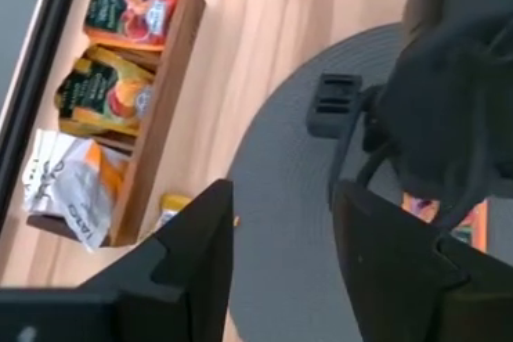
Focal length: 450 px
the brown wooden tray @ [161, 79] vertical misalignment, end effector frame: Down by 3.9 centimetres.
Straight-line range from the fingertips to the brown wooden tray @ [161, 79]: 28.9 centimetres.
